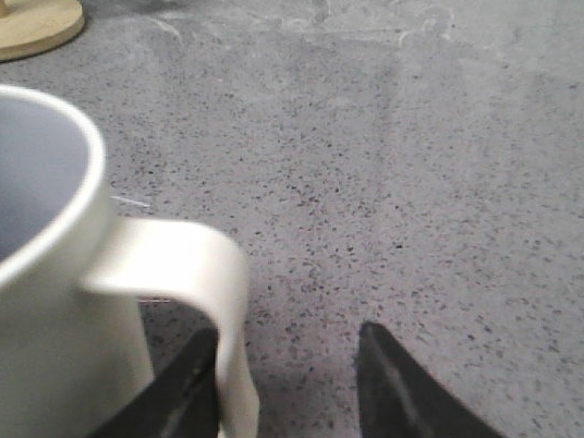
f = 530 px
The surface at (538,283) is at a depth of 19 centimetres.
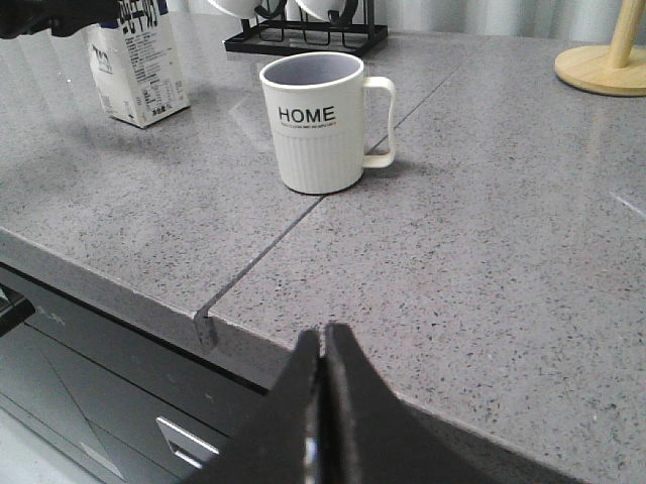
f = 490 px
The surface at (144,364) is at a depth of 46 centimetres.
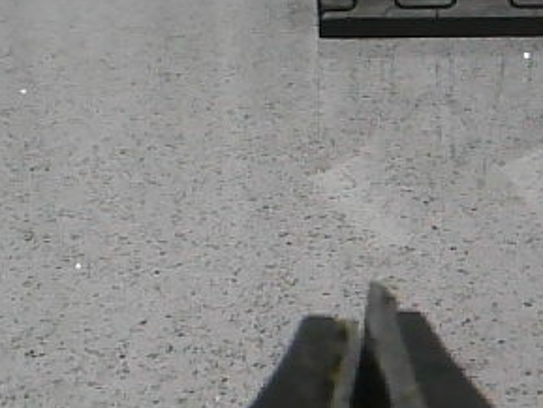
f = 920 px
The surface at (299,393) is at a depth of 9 centimetres.
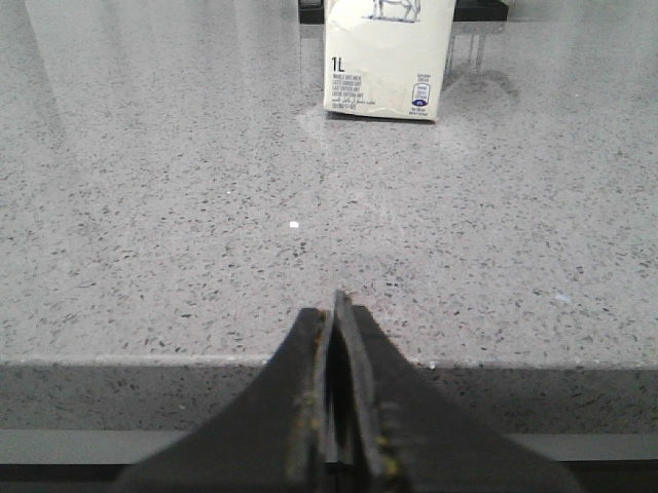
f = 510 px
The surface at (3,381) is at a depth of 17 centimetres.
